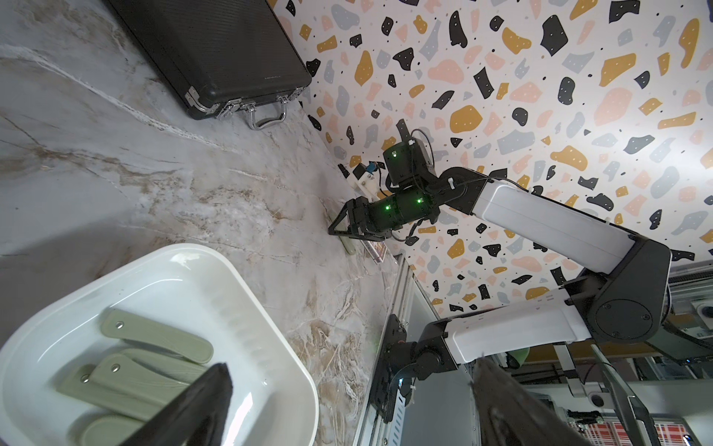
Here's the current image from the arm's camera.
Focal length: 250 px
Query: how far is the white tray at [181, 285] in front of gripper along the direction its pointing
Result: The white tray at [181, 285] lies ahead of the gripper tips, along the gripper axis, by 6.3 inches.
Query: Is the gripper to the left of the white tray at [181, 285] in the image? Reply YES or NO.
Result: NO.
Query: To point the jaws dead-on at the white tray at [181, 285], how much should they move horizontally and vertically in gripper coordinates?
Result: The in-plane displacement from the gripper axis to the white tray at [181, 285] amounts to 7.4 inches left and 3.4 inches down.
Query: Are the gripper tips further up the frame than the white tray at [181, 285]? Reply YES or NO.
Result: NO.
